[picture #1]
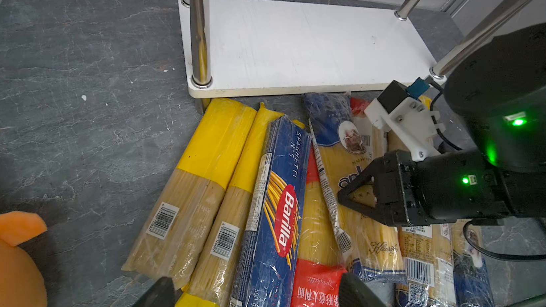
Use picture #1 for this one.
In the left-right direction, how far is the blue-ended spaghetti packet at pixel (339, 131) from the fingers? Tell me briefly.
13.0 centimetres to the right to line up with the blue-ended spaghetti packet at pixel (339, 131).
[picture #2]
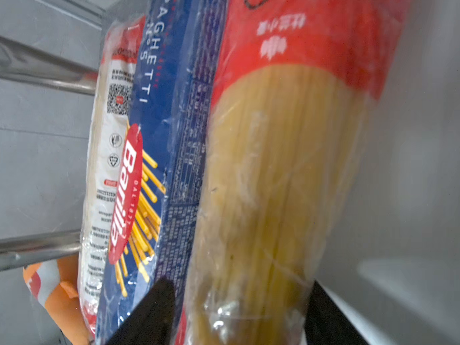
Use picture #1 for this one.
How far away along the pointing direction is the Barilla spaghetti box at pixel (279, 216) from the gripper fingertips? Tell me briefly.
Close to 15.2 centimetres.
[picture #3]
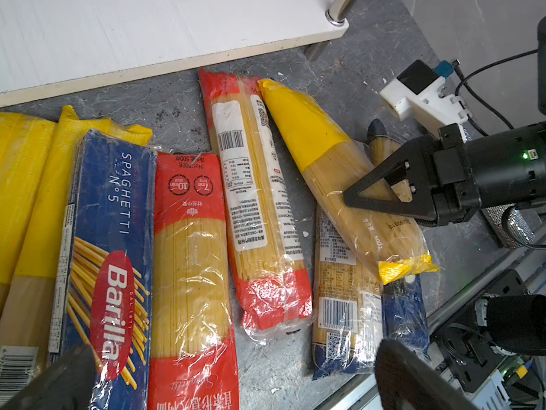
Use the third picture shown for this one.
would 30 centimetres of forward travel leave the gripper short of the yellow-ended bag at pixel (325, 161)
no
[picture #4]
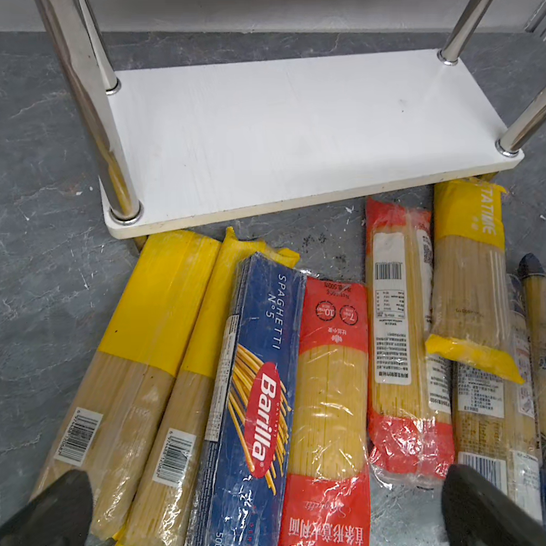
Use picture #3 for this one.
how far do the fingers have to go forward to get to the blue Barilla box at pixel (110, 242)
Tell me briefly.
Looks like 12.6 centimetres.
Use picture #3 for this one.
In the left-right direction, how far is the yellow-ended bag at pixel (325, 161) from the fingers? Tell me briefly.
Approximately 10.2 centimetres to the right.
